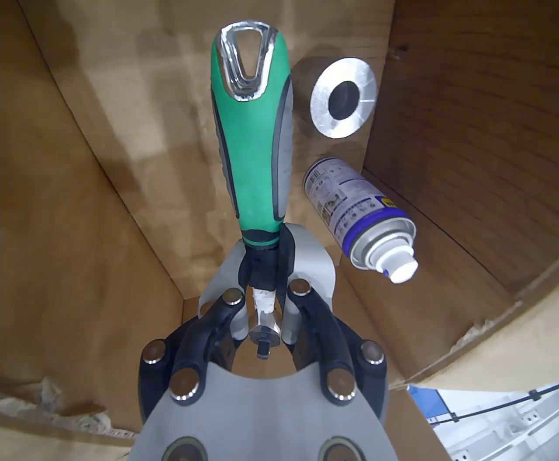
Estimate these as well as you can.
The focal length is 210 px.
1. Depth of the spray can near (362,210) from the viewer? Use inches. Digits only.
5.2
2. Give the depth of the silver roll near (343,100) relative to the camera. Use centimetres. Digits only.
11.8
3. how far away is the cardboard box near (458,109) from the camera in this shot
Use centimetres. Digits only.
10.1
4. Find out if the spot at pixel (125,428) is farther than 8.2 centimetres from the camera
Yes
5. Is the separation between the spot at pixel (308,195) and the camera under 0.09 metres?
No
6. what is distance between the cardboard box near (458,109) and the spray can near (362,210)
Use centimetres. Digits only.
7.3
